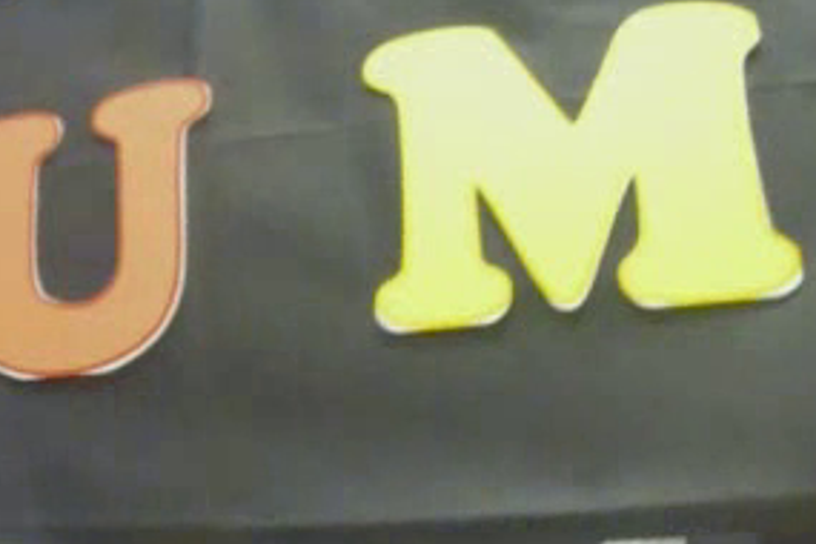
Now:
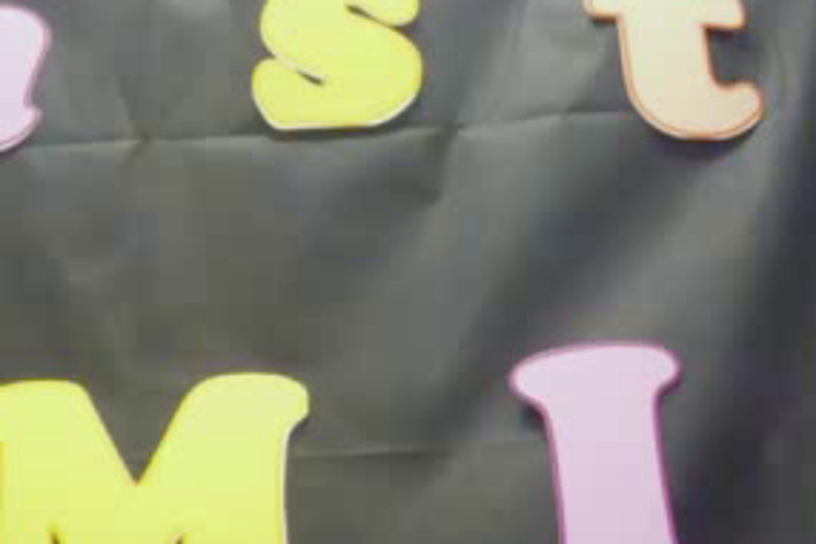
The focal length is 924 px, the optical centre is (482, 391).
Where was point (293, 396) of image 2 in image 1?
[741, 22]
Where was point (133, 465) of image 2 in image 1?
[566, 103]
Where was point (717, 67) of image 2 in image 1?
out of view
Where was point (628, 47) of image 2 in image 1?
out of view
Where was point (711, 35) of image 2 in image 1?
out of view
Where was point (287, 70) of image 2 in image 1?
out of view
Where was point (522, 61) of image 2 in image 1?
out of view
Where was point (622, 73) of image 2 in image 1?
out of view
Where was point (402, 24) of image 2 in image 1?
out of view
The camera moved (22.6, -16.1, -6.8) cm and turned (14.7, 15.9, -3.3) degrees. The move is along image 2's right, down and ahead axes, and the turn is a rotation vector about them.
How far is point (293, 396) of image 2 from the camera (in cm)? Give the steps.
Match in image 1: (741, 22)
Lens distortion: too large to triangulate
Depth by eye ~ 95.1 cm
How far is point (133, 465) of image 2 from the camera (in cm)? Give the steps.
Match in image 1: (566, 103)
Lens distortion: too large to triangulate
Depth by eye ~ 90.8 cm
